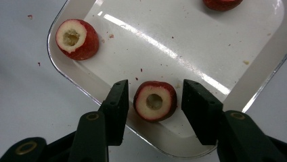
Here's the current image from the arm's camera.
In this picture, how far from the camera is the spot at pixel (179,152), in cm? 10.0 centimeters
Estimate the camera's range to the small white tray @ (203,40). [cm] 11.3 centimeters
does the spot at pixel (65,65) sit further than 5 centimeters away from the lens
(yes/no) yes
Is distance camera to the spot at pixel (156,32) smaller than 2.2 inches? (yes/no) no
